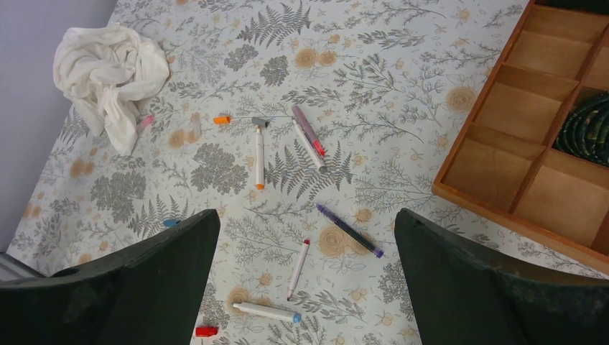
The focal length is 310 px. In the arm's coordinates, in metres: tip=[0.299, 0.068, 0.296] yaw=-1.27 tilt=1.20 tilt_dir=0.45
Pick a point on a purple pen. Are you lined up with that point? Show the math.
Purple pen: pixel (326, 212)
Spot straight below the gripper: (386, 250)
Gap right in the image: about -0.080 m
Gap up in the image: about 0.055 m
Image right, in the arm's axes = (cos(yaw), sin(yaw)) = (cos(-1.27), sin(-1.27)) = (0.296, -0.955)
Image up, in the arm's axes = (-sin(yaw), cos(yaw)) = (0.955, 0.296)
Move = gap right * image right + gap up * image up = -0.080 * (0.296, -0.955) + 0.055 * (0.955, 0.296) = (0.029, 0.093) m
Target = tip + move = (0.299, 0.068) + (0.029, 0.093) = (0.328, 0.161) m
Length of the move = sqrt(0.029^2 + 0.093^2) = 0.097 m
Lined up (within 0.02 m)? 0.097 >= 0.02, so no
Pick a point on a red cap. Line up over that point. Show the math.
Red cap: pixel (204, 330)
Spot straight below the gripper: (386, 250)
Gap right in the image: about -0.273 m
Gap up in the image: about -0.112 m
Image right, in the arm's axes = (cos(yaw), sin(yaw)) = (cos(-1.27), sin(-1.27)) = (0.296, -0.955)
Image up, in the arm's axes = (-sin(yaw), cos(yaw)) = (0.955, 0.296)
Move = gap right * image right + gap up * image up = -0.273 * (0.296, -0.955) + (-0.112) * (0.955, 0.296) = (-0.188, 0.228) m
Target = tip + move = (0.299, 0.068) + (-0.188, 0.228) = (0.111, 0.296) m
Length of the move = sqrt((-0.188)^2 + 0.228^2) = 0.296 m
Lined up already (within 0.02 m)? 0.296 >= 0.02, so no
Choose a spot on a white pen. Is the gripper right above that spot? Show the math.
White pen: pixel (318, 161)
Spot straight below the gripper: (386, 250)
Gap right in the image: about -0.089 m
Gap up in the image: about 0.131 m
Image right, in the arm's axes = (cos(yaw), sin(yaw)) = (cos(-1.27), sin(-1.27)) = (0.296, -0.955)
Image up, in the arm's axes = (-sin(yaw), cos(yaw)) = (0.955, 0.296)
Move = gap right * image right + gap up * image up = -0.089 * (0.296, -0.955) + 0.131 * (0.955, 0.296) = (0.099, 0.124) m
Target = tip + move = (0.299, 0.068) + (0.099, 0.124) = (0.398, 0.192) m
Length of the move = sqrt(0.099^2 + 0.124^2) = 0.159 m
Lined up (within 0.02 m)? 0.159 >= 0.02, so no
